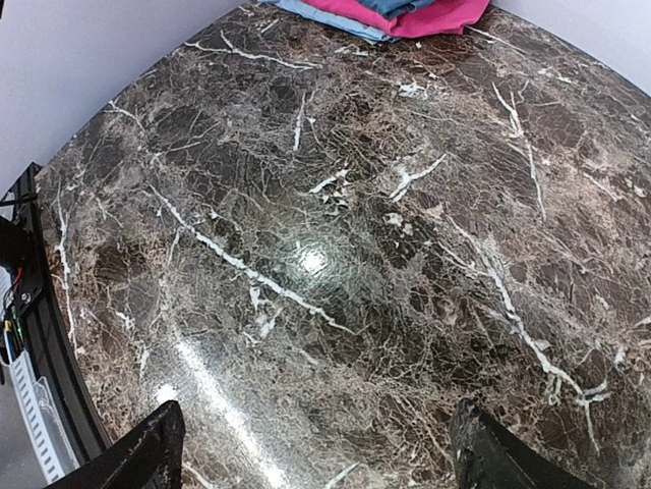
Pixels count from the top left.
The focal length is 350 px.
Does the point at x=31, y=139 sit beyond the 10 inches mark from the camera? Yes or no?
yes
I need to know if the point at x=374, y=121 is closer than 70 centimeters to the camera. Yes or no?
yes
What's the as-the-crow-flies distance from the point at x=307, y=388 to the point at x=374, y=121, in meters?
0.253
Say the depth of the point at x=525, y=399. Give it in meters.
0.202
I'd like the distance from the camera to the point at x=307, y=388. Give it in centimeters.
24.3
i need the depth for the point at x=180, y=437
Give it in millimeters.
90
